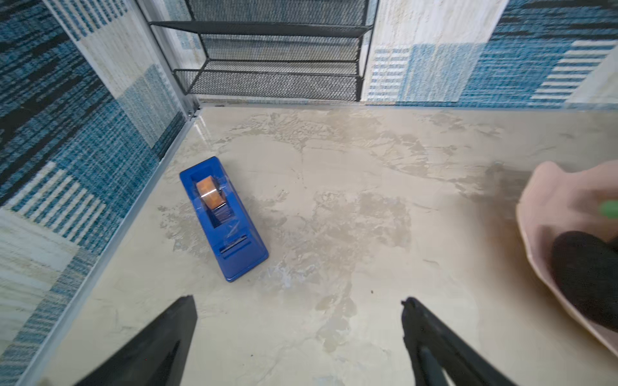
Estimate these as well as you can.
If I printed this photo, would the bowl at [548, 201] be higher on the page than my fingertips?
Yes
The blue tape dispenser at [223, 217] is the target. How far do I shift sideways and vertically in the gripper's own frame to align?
100 millimeters to the left, 72 millimeters down
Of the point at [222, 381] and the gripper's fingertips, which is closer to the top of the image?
The gripper's fingertips
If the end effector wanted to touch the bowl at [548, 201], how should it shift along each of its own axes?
327 millimeters to the right, 55 millimeters down, 183 millimeters forward
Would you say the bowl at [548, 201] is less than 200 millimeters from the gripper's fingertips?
No
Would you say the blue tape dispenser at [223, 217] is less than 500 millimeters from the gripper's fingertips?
Yes
